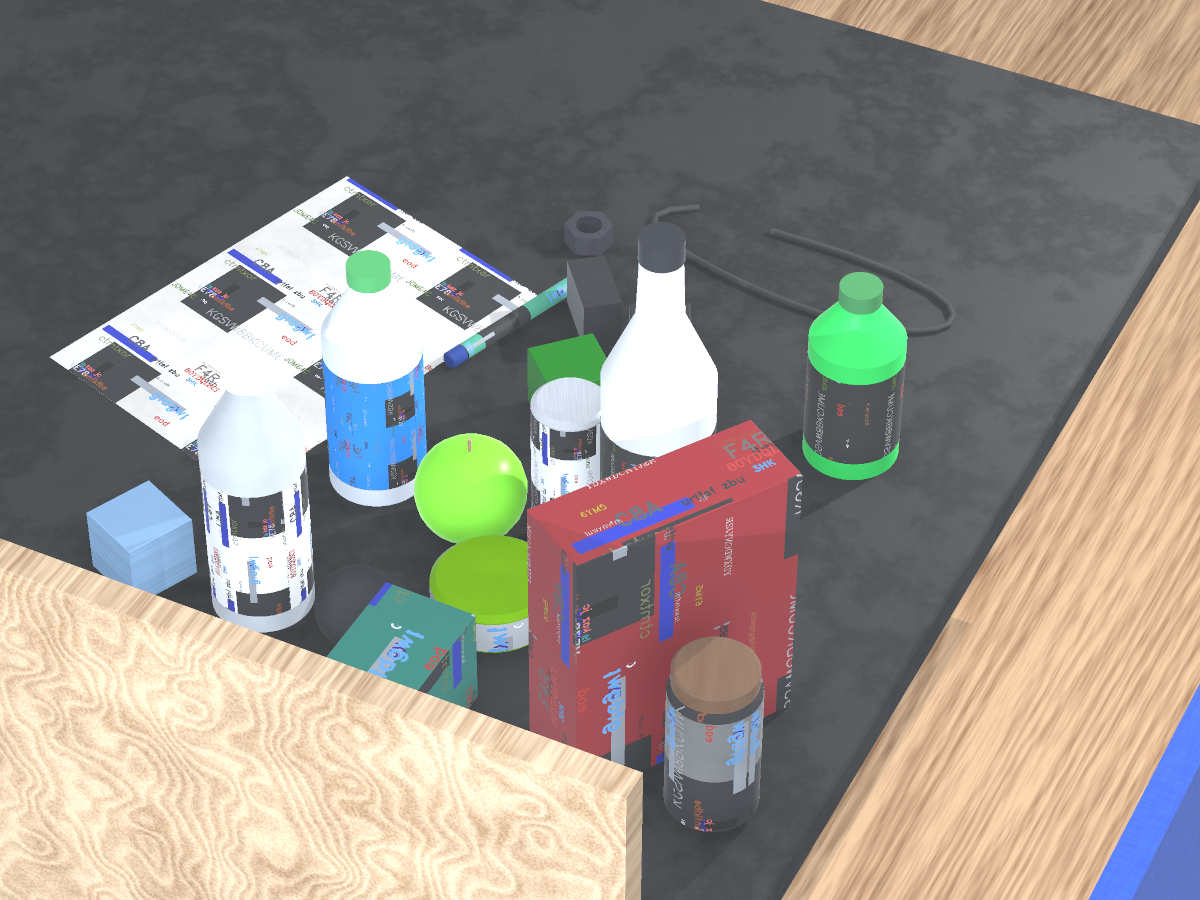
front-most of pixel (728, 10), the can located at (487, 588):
The can located at (487, 588).
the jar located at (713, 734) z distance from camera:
2.23 m.
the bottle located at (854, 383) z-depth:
2.48 m.
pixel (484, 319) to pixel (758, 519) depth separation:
0.43 m.
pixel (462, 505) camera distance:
2.44 m.
